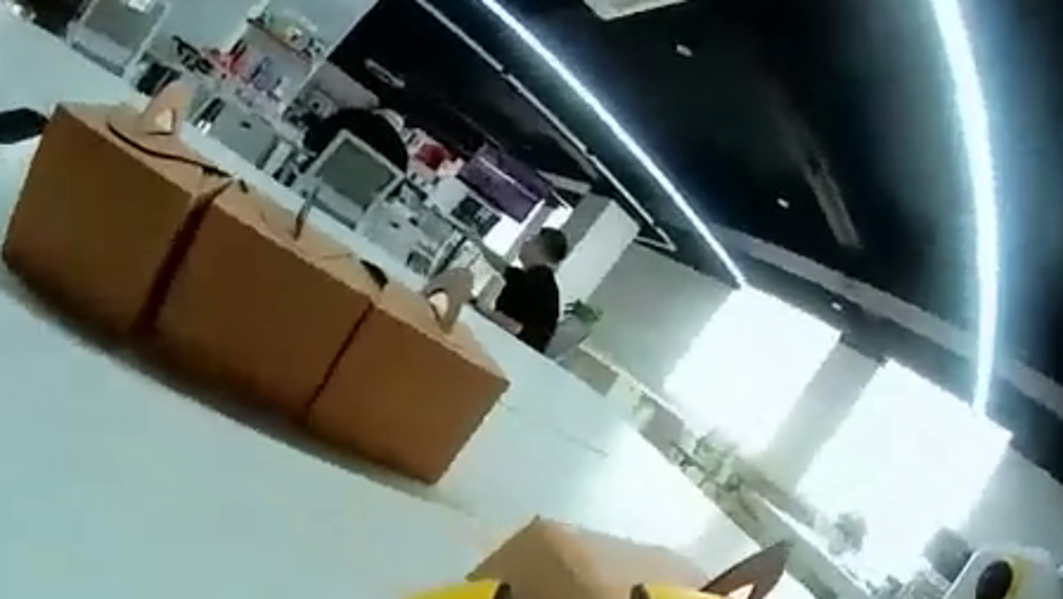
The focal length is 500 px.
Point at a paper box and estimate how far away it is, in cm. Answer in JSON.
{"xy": [413, 387], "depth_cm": 26.5}
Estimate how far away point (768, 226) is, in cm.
422.1
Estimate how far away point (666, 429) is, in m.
4.788
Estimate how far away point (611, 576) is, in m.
0.129
